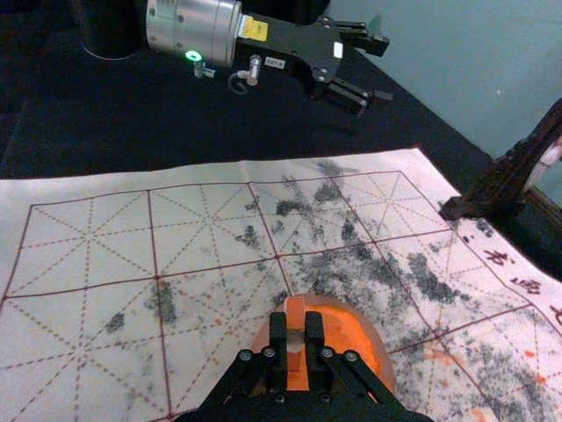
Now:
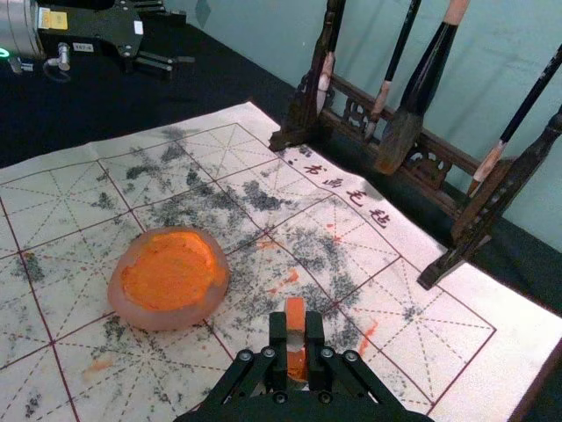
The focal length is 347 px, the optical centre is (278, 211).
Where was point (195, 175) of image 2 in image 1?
[352, 228]
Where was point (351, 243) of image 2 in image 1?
[561, 393]
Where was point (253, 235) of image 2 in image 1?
[420, 334]
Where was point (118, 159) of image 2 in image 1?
[270, 187]
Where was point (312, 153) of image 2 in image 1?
[493, 233]
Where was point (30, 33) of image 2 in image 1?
[229, 41]
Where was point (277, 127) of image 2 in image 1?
[450, 189]
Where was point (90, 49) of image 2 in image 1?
[281, 66]
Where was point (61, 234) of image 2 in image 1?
[201, 267]
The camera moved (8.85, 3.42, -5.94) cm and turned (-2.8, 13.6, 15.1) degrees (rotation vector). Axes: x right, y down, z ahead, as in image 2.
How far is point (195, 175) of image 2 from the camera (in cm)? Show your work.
In image 1: (352, 228)
Lens distortion: small
With the camera's turn undone = (352, 228) rotated by (2.8, -13.6, -15.1) degrees = (269, 202)
Shift in x = 269 − 195 = 74 px
Pixels from centre = 269 − 278 = -9 px
Depth = (focal length × move right − pixels from centre × move ahead) / shift = (347 × 8.85 − (-9) × (-5.94)) / 74 = (3070.95 − 53.46) / 74 = 3017.49 / 74 = 40.8 cm
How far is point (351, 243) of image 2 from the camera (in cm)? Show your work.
In image 1: (561, 393)
Lens distortion: small
With the camera's turn undone = (561, 393) rotated by (2.8, -13.6, -15.1) degrees = (469, 290)
Shift in x = 469 − 351 = 118 px
Pixels from centre = 469 − 278 = 191 px
Depth = (focal length × move right − pixels from centre × move ahead) / shift = (347 × 8.85 − 191 × (-5.94)) / 118 = (3070.95 − (-1134.54)) / 118 = 4205.49 / 118 = 35.6 cm
